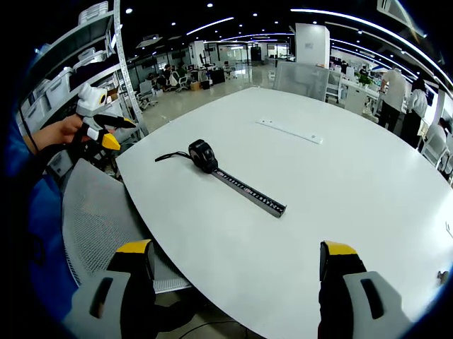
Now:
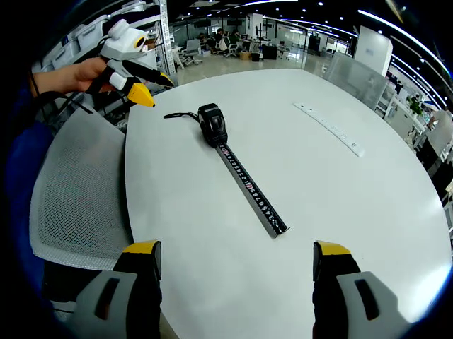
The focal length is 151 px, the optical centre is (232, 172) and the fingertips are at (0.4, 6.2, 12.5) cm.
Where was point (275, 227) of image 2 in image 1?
[276, 209]
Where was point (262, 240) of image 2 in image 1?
[268, 223]
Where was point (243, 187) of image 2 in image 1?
[243, 193]
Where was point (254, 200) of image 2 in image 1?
[256, 198]
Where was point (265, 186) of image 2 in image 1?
[258, 187]
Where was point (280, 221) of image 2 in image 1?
[278, 204]
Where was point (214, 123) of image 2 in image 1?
[207, 154]
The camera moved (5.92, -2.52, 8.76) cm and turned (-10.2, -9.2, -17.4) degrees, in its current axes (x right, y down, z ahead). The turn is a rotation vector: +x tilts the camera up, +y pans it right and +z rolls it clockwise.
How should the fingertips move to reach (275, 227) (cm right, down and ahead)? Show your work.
In image 1: (276, 209)
Lens distortion: too large to triangulate
Estimated depth ≈ 21.4 cm
Right of the camera ≈ 6.6 cm
Down from the camera ≈ 8.4 cm
From the fingertips = (right, down, depth) - fingertips = (6.6, 8.4, 21.4) - (0.4, 6.2, 12.5) = (6.2, 2.2, 8.9) cm
Would closing now pinch that exact spot? no
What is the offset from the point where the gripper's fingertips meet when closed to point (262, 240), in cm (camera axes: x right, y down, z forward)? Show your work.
In image 1: (268, 223)
Lens distortion: small
With the camera's turn undone = (268, 223) rotated by (10.2, 9.2, 17.4) degrees = (279, 208)
Disparity in y = 208 - 240 = -32 px
Pixels from centre = 208 - 172 = 36 px
Depth = (focal length * move down - pixels from centre * move ahead) / disparity = (151 * (-2.52) - 36 * 8.76) / (-32) = (-380.52 - 315.36) / (-32) = -695.88 / (-32) = 21.7 cm
Right of the camera ≈ 4.9 cm
Down from the camera ≈ 10.7 cm
From the fingertips = (right, down, depth) - fingertips = (4.9, 10.7, 21.7) - (0.4, 6.2, 12.5) = (4.5, 4.5, 9.2) cm
Would closing now pinch that exact spot? no
